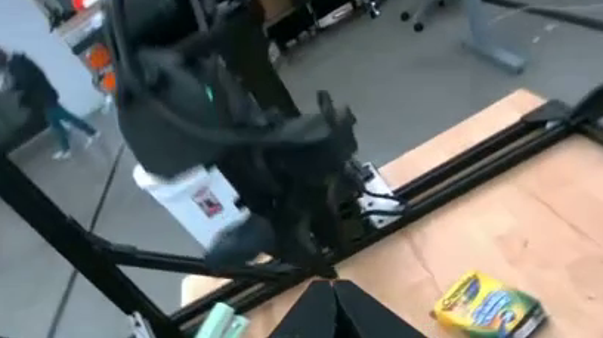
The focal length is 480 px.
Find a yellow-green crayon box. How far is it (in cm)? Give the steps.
Location: (485, 309)
Edge pixels: (450, 290), (530, 334)
Apparent size = √((530 − 450)² + (334 − 290)²) = 91 px
Physical size ≈ 10.0 cm
Depth = focal length × physical size ÷ apparent size = 480 × 10.0 ÷ 91 = 52.7 cm
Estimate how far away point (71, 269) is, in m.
3.377
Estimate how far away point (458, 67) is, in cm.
280.4
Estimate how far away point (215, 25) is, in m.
0.333
